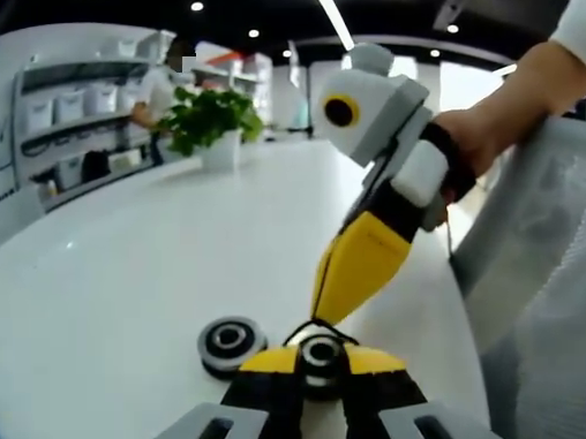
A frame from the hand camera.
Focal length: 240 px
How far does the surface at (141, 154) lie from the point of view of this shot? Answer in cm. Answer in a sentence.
From where the picture was taken, the surface at (141, 154) is about 224.8 centimeters away.
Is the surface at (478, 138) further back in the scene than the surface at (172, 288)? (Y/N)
N.
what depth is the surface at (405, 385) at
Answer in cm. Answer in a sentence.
The camera's distance to the surface at (405, 385) comes out to 6.4 centimeters.
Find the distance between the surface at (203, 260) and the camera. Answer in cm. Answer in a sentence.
The picture puts the surface at (203, 260) at a depth of 25.1 centimeters.
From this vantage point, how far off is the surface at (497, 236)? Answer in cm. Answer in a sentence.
From where the picture was taken, the surface at (497, 236) is about 17.7 centimeters away.
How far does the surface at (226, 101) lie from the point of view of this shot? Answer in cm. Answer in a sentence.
The surface at (226, 101) appears at a camera distance of 69.3 centimeters.
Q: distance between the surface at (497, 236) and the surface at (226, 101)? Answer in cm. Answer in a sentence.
As the crow flies, the surface at (497, 236) to the surface at (226, 101) is 76.4 centimeters.
